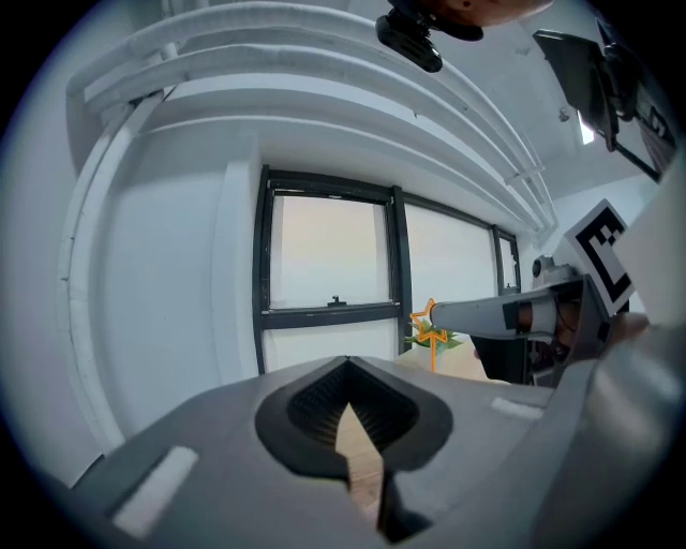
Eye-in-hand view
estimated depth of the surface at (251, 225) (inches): 27.1
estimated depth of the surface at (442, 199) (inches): 46.1
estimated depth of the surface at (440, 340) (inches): 16.7
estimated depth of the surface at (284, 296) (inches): 33.2
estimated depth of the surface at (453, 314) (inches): 5.2
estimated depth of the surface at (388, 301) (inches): 40.0
